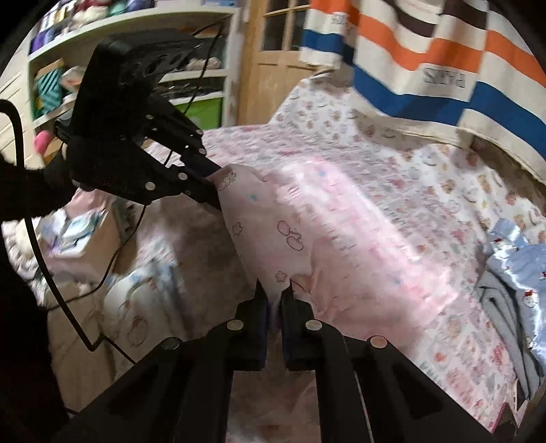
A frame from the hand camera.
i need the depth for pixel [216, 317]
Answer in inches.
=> roughly 6.4 inches
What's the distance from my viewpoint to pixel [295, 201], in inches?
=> roughly 10.3 inches
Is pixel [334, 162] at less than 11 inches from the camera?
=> no
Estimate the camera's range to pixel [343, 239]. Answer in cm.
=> roughly 22.1 centimeters
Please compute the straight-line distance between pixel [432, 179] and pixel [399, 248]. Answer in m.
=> roughly 0.314 meters
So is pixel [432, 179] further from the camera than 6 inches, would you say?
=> yes
